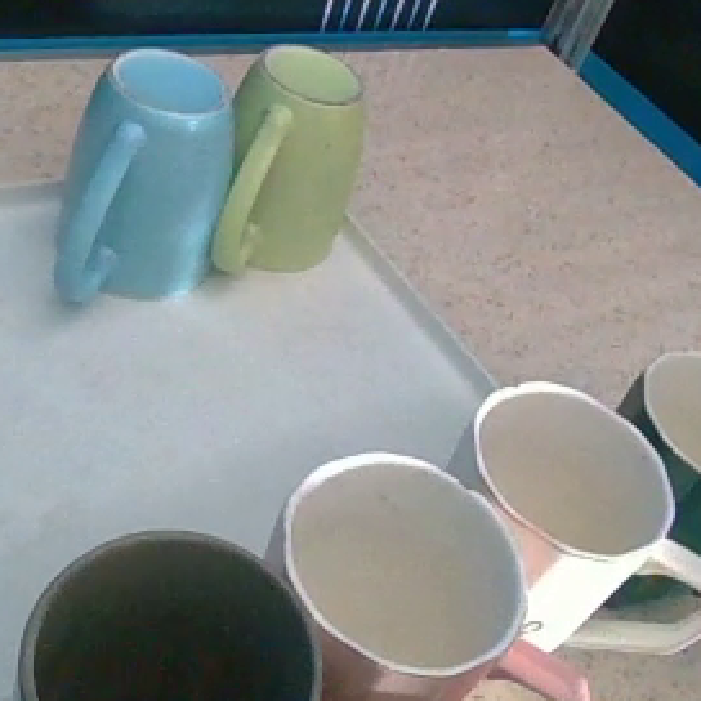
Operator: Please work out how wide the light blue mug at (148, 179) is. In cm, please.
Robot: 7 cm
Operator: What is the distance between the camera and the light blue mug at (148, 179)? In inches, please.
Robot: 18 in
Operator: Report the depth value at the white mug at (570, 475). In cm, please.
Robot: 42 cm
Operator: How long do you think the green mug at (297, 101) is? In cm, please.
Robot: 12 cm
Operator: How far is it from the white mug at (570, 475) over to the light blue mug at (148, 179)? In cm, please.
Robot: 24 cm
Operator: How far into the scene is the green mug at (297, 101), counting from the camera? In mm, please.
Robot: 505 mm
